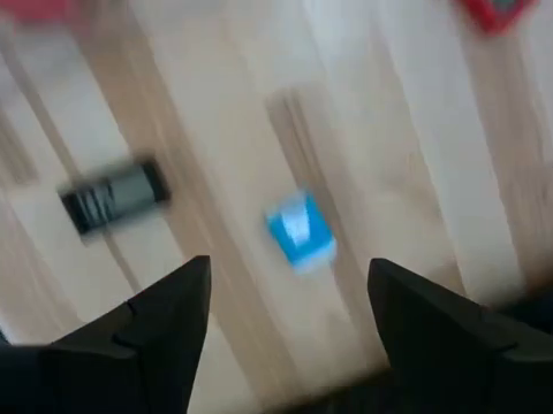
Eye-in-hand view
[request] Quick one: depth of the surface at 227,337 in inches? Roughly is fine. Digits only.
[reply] 11
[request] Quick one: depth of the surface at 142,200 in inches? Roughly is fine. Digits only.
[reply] 9
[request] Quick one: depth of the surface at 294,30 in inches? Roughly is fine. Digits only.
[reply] 9
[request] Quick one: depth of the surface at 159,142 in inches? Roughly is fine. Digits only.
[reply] 9
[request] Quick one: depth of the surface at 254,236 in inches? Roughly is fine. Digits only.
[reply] 10
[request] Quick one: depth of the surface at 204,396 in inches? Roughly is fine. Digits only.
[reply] 11
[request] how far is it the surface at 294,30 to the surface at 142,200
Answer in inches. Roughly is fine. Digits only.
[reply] 6
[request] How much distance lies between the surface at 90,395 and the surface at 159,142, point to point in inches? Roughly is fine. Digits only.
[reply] 8
